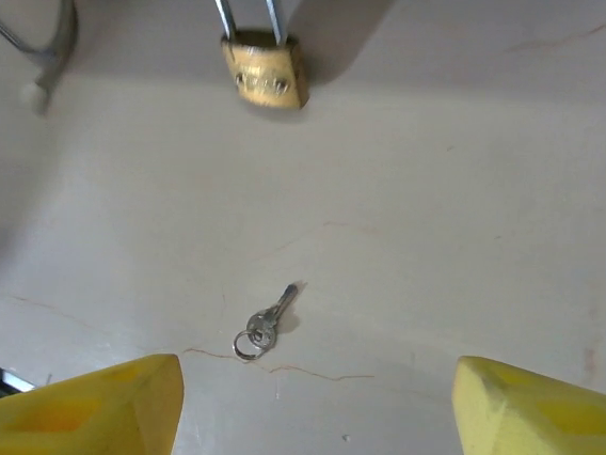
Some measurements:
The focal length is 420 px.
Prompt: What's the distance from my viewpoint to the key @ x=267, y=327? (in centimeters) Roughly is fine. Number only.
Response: 19

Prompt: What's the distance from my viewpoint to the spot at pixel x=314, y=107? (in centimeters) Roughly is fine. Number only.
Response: 17

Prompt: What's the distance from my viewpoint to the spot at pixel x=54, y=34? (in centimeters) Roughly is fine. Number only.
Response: 21

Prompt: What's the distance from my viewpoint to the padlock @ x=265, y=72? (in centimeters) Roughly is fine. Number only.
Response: 15

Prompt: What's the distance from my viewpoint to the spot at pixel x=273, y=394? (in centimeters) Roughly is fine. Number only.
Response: 19

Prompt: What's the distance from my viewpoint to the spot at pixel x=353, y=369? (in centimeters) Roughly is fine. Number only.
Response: 18

